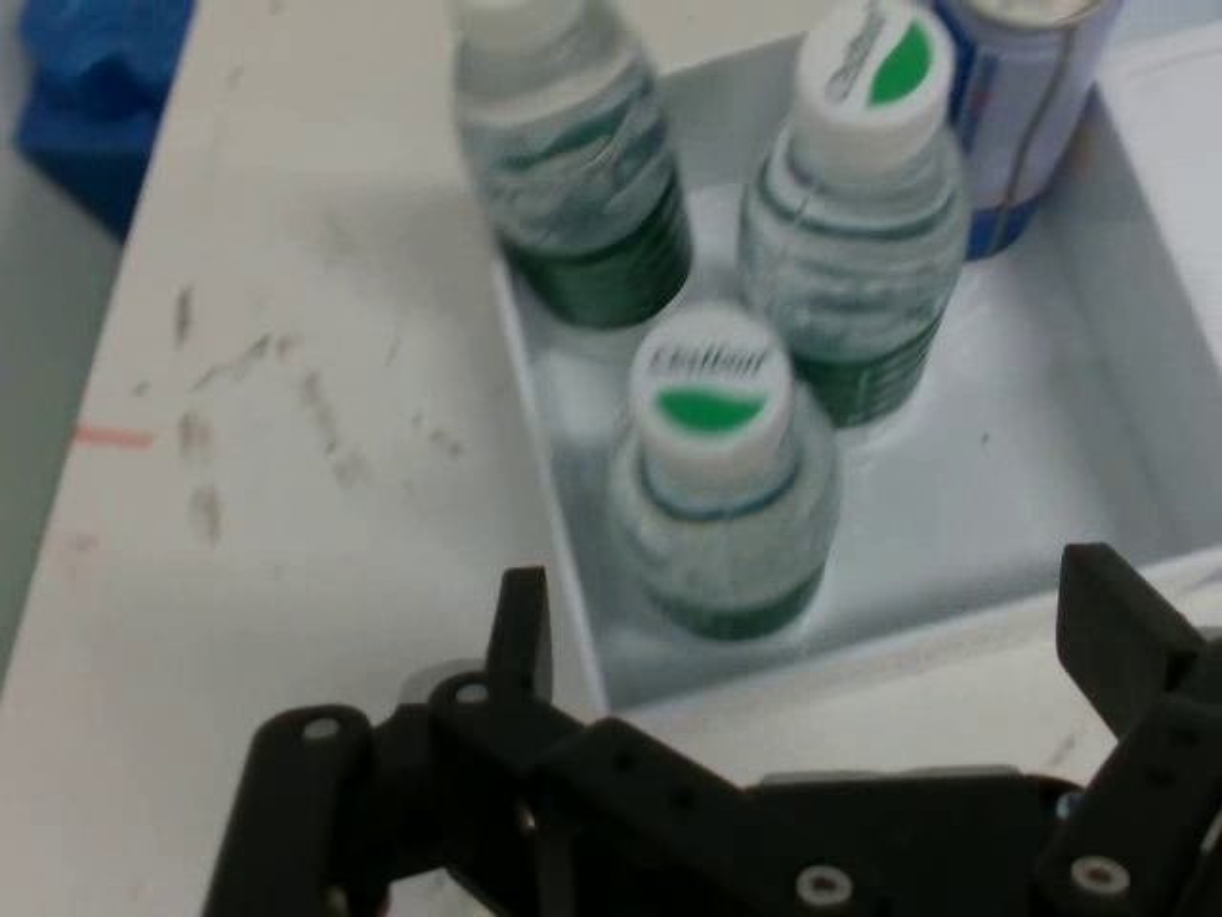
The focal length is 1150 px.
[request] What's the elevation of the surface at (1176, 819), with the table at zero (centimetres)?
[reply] 29.1 cm
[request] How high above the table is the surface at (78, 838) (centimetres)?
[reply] 0.0 cm
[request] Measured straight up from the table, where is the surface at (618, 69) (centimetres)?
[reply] 15.5 cm
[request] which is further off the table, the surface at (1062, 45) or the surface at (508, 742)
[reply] the surface at (508, 742)
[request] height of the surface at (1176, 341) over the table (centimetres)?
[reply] 5.6 cm
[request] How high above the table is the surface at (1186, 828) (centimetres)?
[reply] 29.2 cm
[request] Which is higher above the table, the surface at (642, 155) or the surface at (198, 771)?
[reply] the surface at (642, 155)
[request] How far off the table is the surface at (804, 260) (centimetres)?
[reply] 14.3 cm
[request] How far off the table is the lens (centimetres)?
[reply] 40.1 cm
